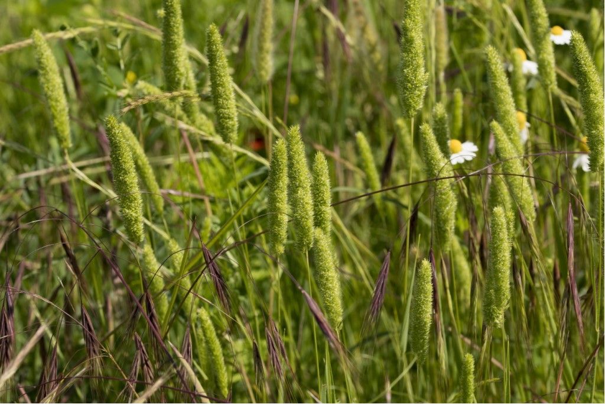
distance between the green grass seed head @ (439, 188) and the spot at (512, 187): 0.041 m
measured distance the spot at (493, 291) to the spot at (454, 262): 0.116 m
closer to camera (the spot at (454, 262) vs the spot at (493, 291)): the spot at (493, 291)
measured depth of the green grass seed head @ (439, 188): 0.644 m
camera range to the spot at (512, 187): 0.632 m
